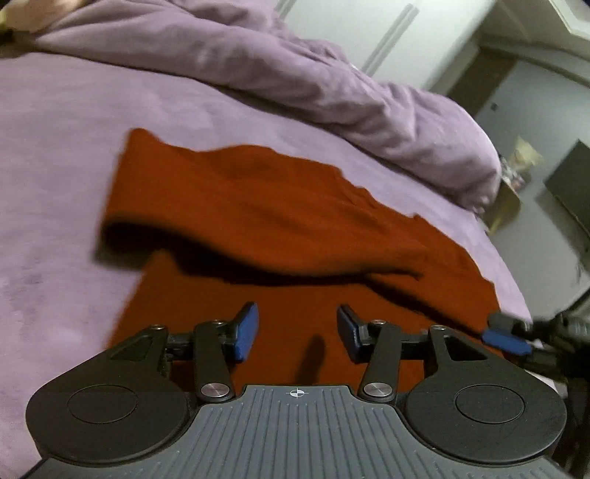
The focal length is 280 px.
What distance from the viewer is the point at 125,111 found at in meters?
0.261

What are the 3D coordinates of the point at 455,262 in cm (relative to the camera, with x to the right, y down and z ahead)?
(25.6, 3.0, 38.7)

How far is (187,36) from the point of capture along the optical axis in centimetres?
36.8

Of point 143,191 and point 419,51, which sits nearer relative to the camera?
point 143,191

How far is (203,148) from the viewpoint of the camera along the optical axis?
283 mm

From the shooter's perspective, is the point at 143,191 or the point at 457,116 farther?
the point at 457,116

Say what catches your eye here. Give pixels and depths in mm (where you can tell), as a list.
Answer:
- crumpled purple duvet (332, 85): 484 mm
- purple bed sheet (55, 155)
- rust-red garment (258, 210): 222 mm

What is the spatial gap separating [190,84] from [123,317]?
17.02 inches

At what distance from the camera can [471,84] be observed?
8.804 ft

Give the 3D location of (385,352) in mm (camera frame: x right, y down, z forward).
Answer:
(29, 35, 80)

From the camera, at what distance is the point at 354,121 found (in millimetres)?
540

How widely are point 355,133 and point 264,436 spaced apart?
0.596 metres

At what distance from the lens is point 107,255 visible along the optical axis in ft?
0.473

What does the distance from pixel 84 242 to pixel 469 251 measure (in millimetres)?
600

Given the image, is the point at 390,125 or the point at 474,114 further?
the point at 474,114

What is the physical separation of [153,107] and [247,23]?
0.421 meters

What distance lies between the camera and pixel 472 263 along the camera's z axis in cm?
40.7

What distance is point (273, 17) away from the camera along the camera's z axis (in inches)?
23.43
